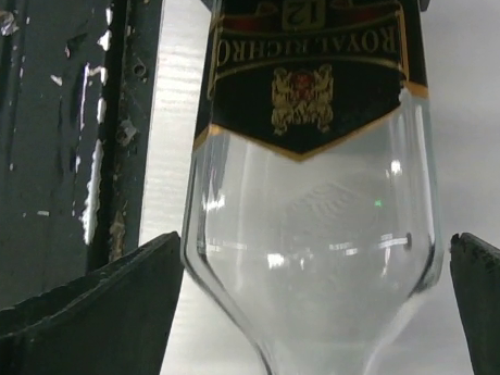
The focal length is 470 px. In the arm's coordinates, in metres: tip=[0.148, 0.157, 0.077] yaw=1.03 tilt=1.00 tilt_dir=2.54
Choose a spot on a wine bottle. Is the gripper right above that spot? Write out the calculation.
Wine bottle: pixel (314, 252)
Spot straight below the gripper: (315, 242)
Offset right in the image ≈ -0.003 m
Offset up in the image ≈ -0.002 m
Image right, in the arm's axes = (cos(yaw), sin(yaw)) = (cos(1.03), sin(1.03)) = (0.515, 0.857)
Image up, in the arm's axes = (-sin(yaw), cos(yaw)) = (-0.857, 0.515)
Move = offset right × image right + offset up × image up = -0.003 × (0.515, 0.857) + (-0.002) × (-0.857, 0.515) = (0.000, -0.004) m
New position = tip + move = (0.148, 0.157) + (0.000, -0.004) = (0.148, 0.153) m
Length of the move = √(0.000² + (-0.004)²) = 0.004 m
Lined up (within 0.02 m)? 0.004 < 0.02, so yes
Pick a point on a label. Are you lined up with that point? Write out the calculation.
Label: pixel (314, 60)
Spot straight below the gripper: (315, 242)
Offset right in the image ≈ -0.003 m
Offset up in the image ≈ 0.047 m
Image right, in the arm's axes = (cos(yaw), sin(yaw)) = (cos(1.03), sin(1.03)) = (0.515, 0.857)
Image up, in the arm's axes = (-sin(yaw), cos(yaw)) = (-0.857, 0.515)
Move = offset right × image right + offset up × image up = -0.003 × (0.515, 0.857) + 0.047 × (-0.857, 0.515) = (-0.042, 0.022) m
New position = tip + move = (0.148, 0.157) + (-0.042, 0.022) = (0.106, 0.179) m
Length of the move = √((-0.042)² + 0.022²) = 0.047 m
Lined up (within 0.02 m)? 0.047 ≥ 0.02, so no
